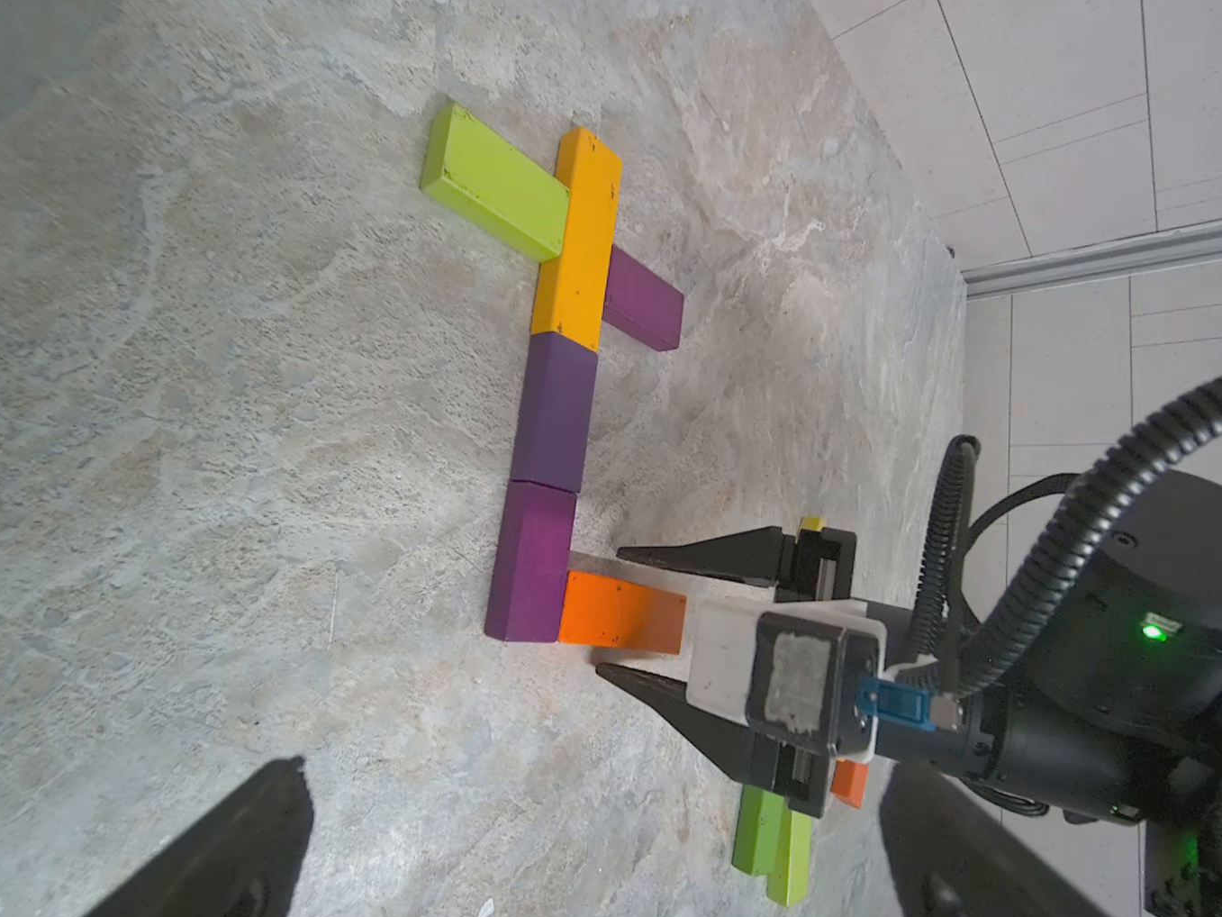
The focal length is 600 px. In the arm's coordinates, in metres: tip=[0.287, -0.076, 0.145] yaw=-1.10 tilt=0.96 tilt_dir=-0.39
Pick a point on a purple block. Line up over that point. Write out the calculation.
Purple block: at (645, 302)
Going straight down, the gripper lands at: (283, 644)
Offset right in the picture ≈ 0.155 m
Offset up in the picture ≈ 0.131 m
Picture right, in the arm's axes = (cos(yaw), sin(yaw)) = (cos(-1.10), sin(-1.10)) = (0.454, -0.891)
Picture up, in the arm's axes = (-sin(yaw), cos(yaw)) = (0.891, 0.454)
Move = offset right × picture right + offset up × picture up = 0.155 × (0.454, -0.891) + 0.131 × (0.891, 0.454) = (0.187, -0.079) m
Goal = tip + move = (0.287, -0.076) + (0.187, -0.079) = (0.474, -0.155) m
Length of the move = √(0.187² + (-0.079)²) = 0.203 m
Lined up before moving (within 0.02 m)? 0.203 ≥ 0.02, so no
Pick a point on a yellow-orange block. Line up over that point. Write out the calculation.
Yellow-orange block: at (579, 230)
Going straight down, the gripper lands at: (283, 644)
Offset right in the picture ≈ 0.108 m
Offset up in the picture ≈ 0.150 m
Picture right, in the arm's axes = (cos(yaw), sin(yaw)) = (cos(-1.10), sin(-1.10)) = (0.454, -0.891)
Picture up, in the arm's axes = (-sin(yaw), cos(yaw)) = (0.891, 0.454)
Move = offset right × picture right + offset up × picture up = 0.108 × (0.454, -0.891) + 0.150 × (0.891, 0.454) = (0.183, -0.028) m
Goal = tip + move = (0.287, -0.076) + (0.183, -0.028) = (0.470, -0.104) m
Length of the move = √(0.183² + (-0.028)²) = 0.185 m
Lined up before moving (within 0.02 m)? 0.185 ≥ 0.02, so no
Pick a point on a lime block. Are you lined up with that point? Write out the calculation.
Lime block: at (493, 181)
Going straight down, the gripper lands at: (283, 644)
Offset right in the picture ≈ 0.062 m
Offset up in the picture ≈ 0.155 m
Picture right, in the arm's axes = (cos(yaw), sin(yaw)) = (cos(-1.10), sin(-1.10)) = (0.454, -0.891)
Picture up, in the arm's axes = (-sin(yaw), cos(yaw)) = (0.891, 0.454)
Move = offset right × picture right + offset up × picture up = 0.062 × (0.454, -0.891) + 0.155 × (0.891, 0.454) = (0.166, 0.015) m
Goal = tip + move = (0.287, -0.076) + (0.166, 0.015) = (0.453, -0.061) m
Length of the move = √(0.166² + 0.015²) = 0.167 m
Lined up (within 0.02 m)? 0.167 ≥ 0.02, so no
